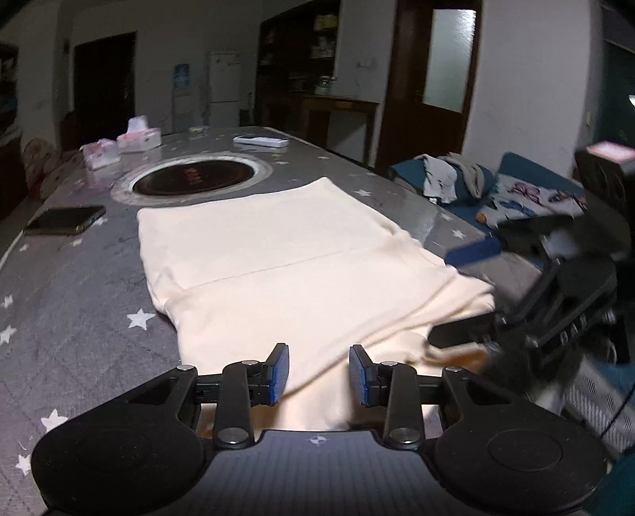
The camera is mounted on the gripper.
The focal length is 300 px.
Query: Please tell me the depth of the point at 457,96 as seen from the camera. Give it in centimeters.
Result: That's 185.9 centimeters.
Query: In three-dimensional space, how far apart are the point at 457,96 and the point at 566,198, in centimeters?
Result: The distance is about 132.5 centimeters.
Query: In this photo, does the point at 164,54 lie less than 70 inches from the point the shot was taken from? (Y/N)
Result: N
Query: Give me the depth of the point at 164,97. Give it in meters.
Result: 3.518 meters or so.
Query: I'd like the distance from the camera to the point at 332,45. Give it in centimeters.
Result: That's 253.5 centimeters.
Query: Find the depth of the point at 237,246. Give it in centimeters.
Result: Depth: 29.8 centimeters.
